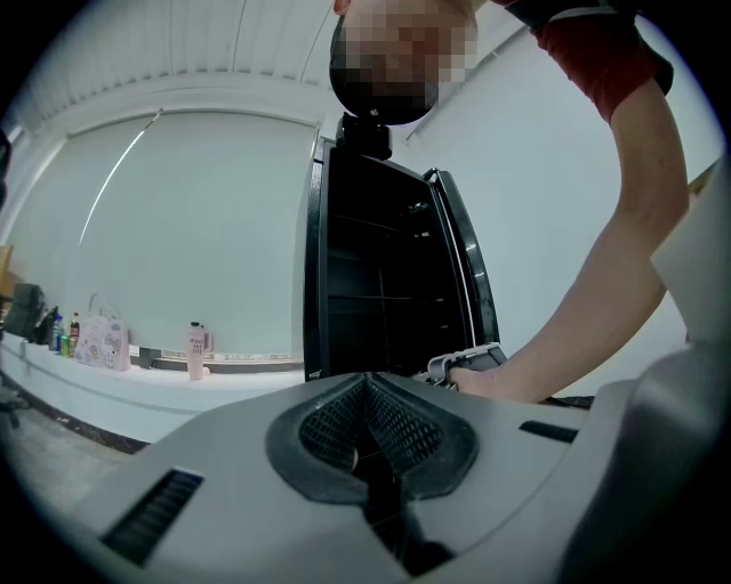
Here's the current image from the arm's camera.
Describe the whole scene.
A wide fisheye view shows a pale room with a tall black cabinet standing open in the middle. A person with a blurred face leans in from the top, with one arm reaching down on the right toward a grey device. A white ledge on the left holds several items, and part of a grey gripper with black textured fingers fills the bottom.
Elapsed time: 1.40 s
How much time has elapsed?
The elapsed time is 1.40 s.
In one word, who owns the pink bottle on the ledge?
Unknown
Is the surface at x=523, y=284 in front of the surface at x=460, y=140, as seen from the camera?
Yes
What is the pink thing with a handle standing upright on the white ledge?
A bottle or tumbler
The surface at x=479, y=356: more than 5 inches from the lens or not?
Yes
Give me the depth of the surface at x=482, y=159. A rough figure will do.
41 inches
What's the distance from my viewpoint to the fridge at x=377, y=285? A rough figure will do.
27 inches
